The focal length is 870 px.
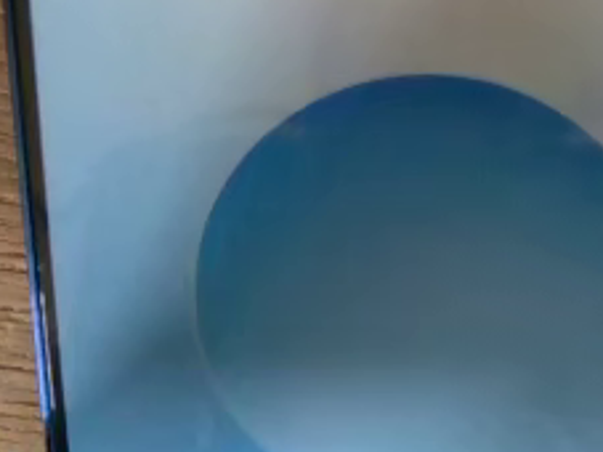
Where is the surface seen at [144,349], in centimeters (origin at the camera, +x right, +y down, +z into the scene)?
(-1.4, 1.1, 8.3)

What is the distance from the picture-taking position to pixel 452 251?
0.076 meters

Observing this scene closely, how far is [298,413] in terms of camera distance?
8.3 centimetres

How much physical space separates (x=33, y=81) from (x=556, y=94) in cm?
4.4

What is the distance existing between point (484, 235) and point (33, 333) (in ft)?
0.169

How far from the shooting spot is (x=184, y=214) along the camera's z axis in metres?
0.078

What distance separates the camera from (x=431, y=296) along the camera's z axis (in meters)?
0.078

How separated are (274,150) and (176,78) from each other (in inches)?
0.40

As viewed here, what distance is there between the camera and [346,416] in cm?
8.3

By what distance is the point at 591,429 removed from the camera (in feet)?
0.263

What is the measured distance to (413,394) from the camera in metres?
0.081

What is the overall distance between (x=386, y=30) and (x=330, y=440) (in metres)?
0.039

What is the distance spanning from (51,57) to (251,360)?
0.032m

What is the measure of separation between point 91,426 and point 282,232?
0.027 metres

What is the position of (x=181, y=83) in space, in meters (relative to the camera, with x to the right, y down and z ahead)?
(-0.010, -0.012, 0.075)

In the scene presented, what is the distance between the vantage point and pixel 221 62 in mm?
74

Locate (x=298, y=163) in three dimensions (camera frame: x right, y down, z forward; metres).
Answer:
(0.000, -0.005, 0.075)

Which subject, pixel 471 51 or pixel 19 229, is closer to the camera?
pixel 471 51

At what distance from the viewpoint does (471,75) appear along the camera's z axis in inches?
2.79

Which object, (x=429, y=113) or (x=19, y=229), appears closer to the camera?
(x=429, y=113)
